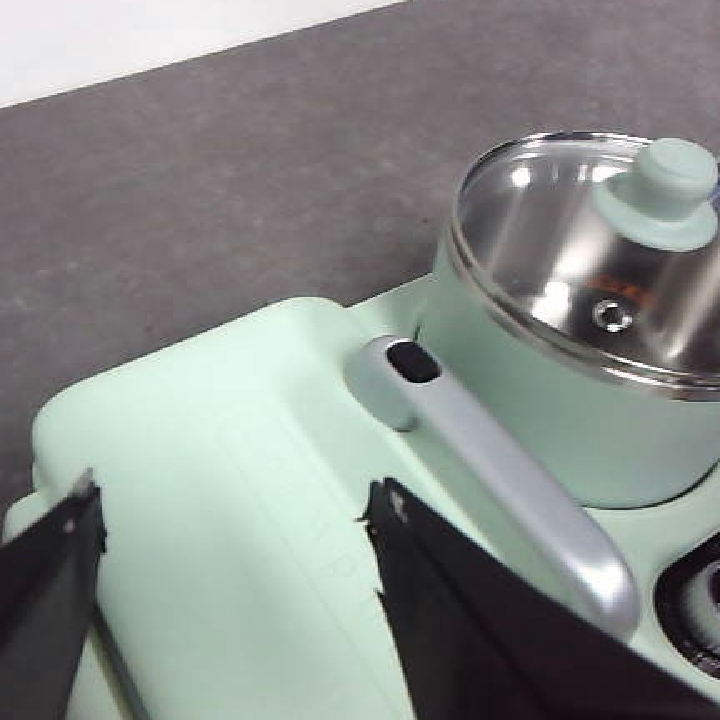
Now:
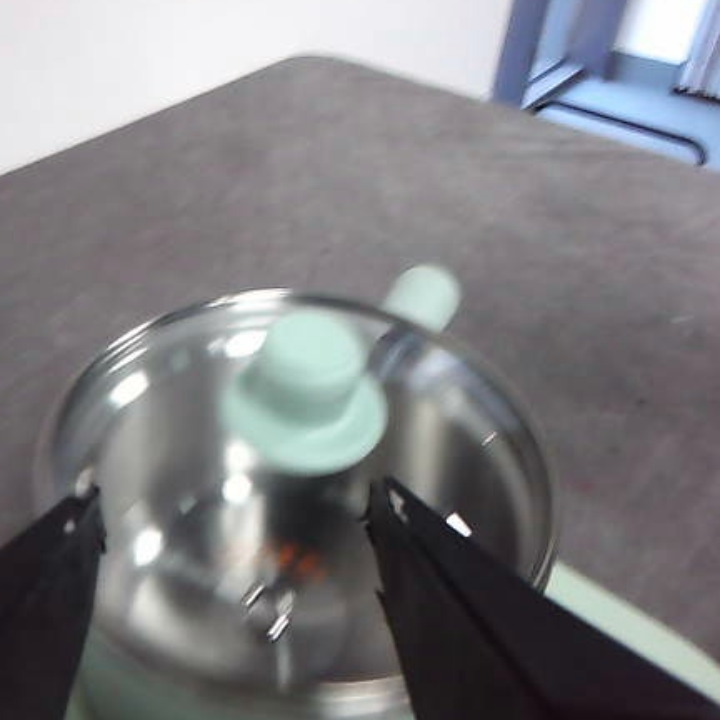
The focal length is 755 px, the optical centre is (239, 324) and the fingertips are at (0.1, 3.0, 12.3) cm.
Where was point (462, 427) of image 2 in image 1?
out of view
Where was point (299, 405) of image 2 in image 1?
[658, 201]
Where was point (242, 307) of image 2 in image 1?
[606, 142]
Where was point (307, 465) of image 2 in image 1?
[653, 242]
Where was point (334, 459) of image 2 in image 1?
[673, 242]
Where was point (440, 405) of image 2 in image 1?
out of view
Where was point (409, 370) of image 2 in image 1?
out of view
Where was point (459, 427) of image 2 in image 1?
out of view
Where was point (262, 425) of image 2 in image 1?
[621, 213]
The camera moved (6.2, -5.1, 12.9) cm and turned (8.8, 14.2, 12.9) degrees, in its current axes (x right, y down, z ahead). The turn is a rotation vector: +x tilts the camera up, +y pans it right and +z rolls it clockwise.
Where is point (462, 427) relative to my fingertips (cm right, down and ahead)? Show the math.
In image 1: out of view, so can't triangulate
Depth by eye ≈ 26.3 cm
Right of the camera = (x − centre x) × depth / focal length = (462 − 239) × 26.3 / 755 = 7.8 cm
Down from the camera = (y − centre y) × depth / focal length = (427 − 324) × 26.3 / 755 = 3.6 cm
Offset = (right, down, depth) − fingertips = (7.8, 3.6, 26.3) − (0.1, 3.0, 12.3) = (7.7, 0.6, 14.0) cm
Would closing now pinch that exact spot? no
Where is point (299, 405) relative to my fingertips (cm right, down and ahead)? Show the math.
In image 1: (658, 201)
Lens distortion: small
With the camera's turn undone = (658, 201) rotated by (-8.8, -14.2, -12.9) degrees = (414, 263)
Disparity in y = 263 − 405 = -142 px
Pixels from centre = 263 − 324 = -61 px
Depth = (focal length × move down − pixels from centre × move ahead) / disparity = (755 × (-5.1) − (-61) × 12.9) / (-142) = (-3850.5 − (-786.9)) / (-142) = -3063.6 / (-142) = 21.6 cm
Right of the camera = (x − centre x) × depth / focal length = (299 − 239) × 21.6 / 755 = 1.7 cm
Down from the camera = (y − centre y) × depth / focal length = (405 − 324) × 21.6 / 755 = 2.3 cm
Offset = (right, down, depth) − fingertips = (1.7, 2.3, 21.6) − (0.1, 3.0, 12.3) = (1.6, -0.7, 9.3) cm
Would closing now pinch that exact spot? no
